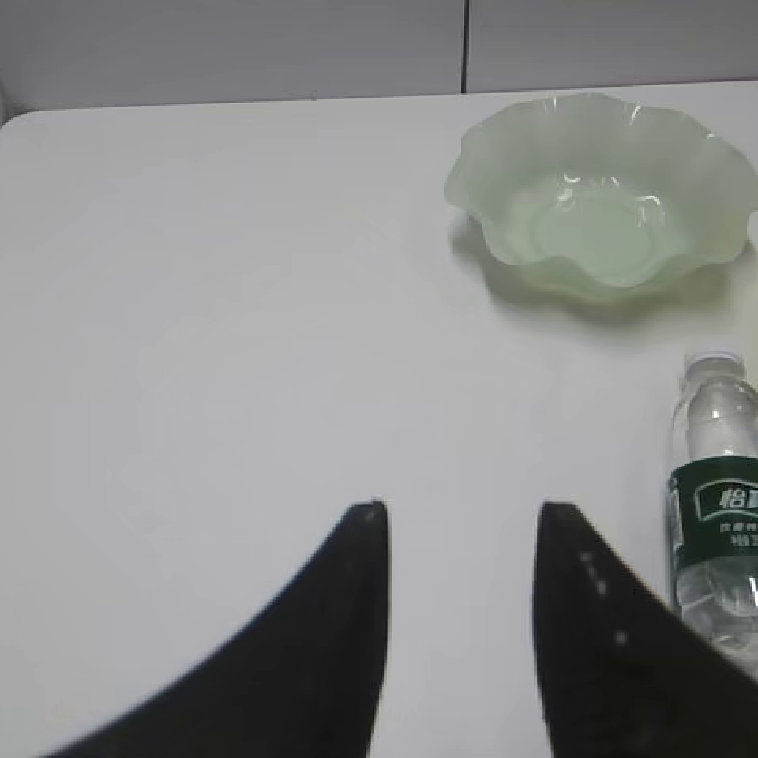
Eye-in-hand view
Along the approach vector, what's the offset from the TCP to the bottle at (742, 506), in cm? 20.0 cm
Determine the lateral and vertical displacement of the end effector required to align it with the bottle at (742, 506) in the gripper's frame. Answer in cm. 12.9 cm right, then 11.3 cm down
